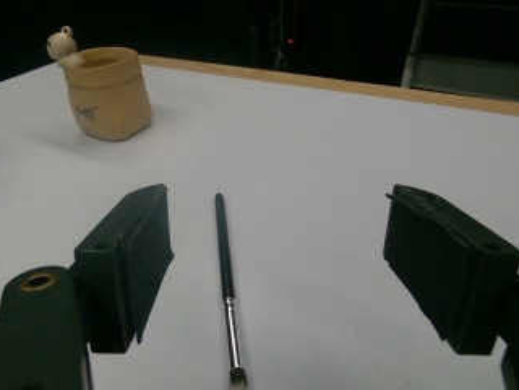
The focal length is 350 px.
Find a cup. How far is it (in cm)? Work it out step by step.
Pixel: (107, 95)
Edge pixels: (70, 104), (144, 85)
Apparent span = √((144 − 70)² + (104 − 85)²) = 76 px
Physical span ≈ 7.7 cm
Depth = focal length × physical span ÷ apparent span = 350 × 7.7 ÷ 76 = 35.5 cm
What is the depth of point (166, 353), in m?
0.180
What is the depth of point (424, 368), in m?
0.164
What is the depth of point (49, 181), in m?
0.316
